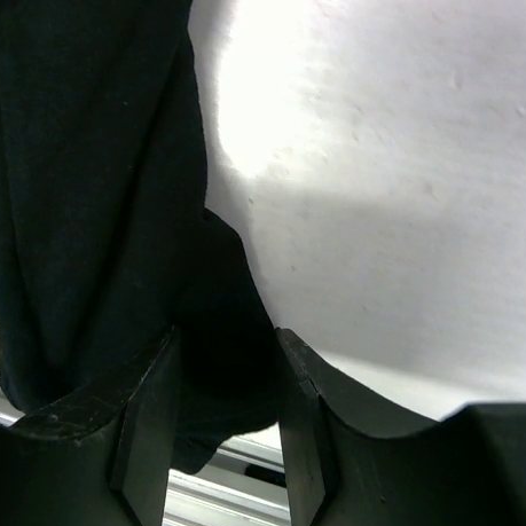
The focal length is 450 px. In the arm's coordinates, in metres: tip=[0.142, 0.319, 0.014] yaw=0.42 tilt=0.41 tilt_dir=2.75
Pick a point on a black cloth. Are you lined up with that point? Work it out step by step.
Black cloth: pixel (61, 103)
Going straight down, the gripper lands at: (221, 325)
Gap right in the picture ≈ -0.039 m
Gap up in the picture ≈ 0.071 m
Picture right, in the arm's axes = (cos(yaw), sin(yaw)) = (cos(0.42), sin(0.42)) = (0.913, 0.408)
Picture up, in the arm's axes = (-sin(yaw), cos(yaw)) = (-0.408, 0.913)
Move = gap right × picture right + gap up × picture up = -0.039 × (0.913, 0.408) + 0.071 × (-0.408, 0.913) = (-0.065, 0.049) m
New position = tip + move = (0.142, 0.319) + (-0.065, 0.049) = (0.077, 0.368) m
Length of the move = √((-0.065)² + 0.049²) = 0.081 m
Lined up (within 0.02 m)? 0.081 ≥ 0.02, so no
